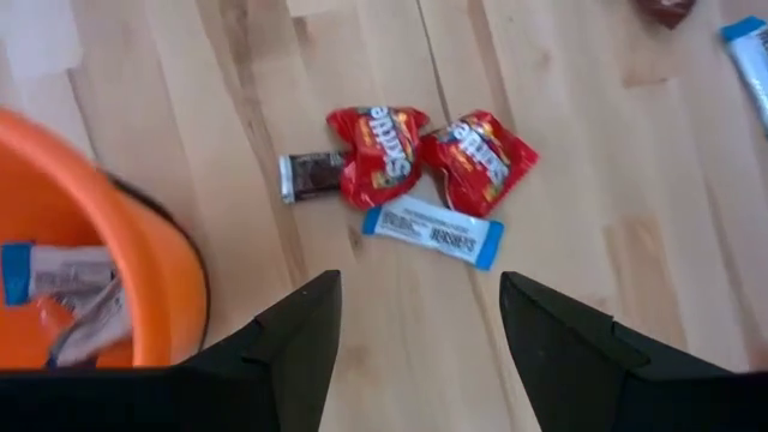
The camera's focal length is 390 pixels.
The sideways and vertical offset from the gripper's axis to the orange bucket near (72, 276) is 17.8 cm to the left and 4.3 cm down.
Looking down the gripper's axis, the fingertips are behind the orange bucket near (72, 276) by 8.5 cm.
